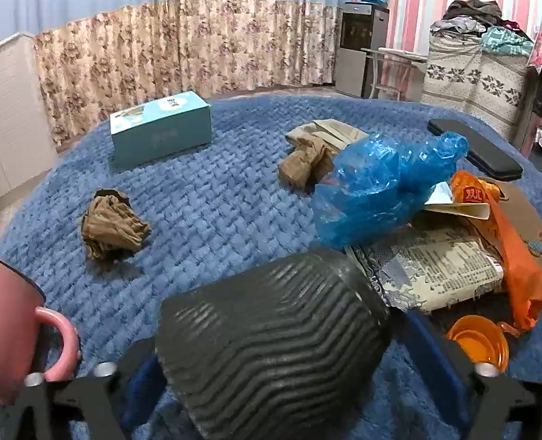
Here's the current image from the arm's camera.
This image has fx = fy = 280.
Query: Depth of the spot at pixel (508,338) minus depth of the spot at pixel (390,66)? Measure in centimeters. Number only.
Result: -214
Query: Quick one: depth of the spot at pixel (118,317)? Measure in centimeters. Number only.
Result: 14
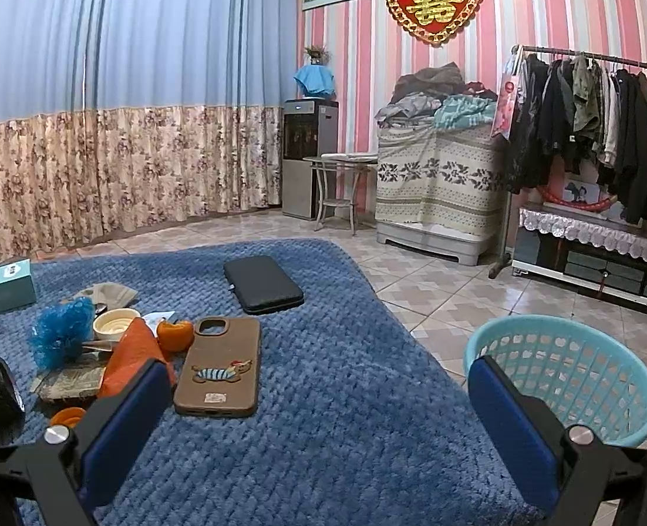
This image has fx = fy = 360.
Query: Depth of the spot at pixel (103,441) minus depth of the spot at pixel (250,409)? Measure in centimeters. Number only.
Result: -22
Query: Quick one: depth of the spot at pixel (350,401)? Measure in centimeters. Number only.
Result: 30
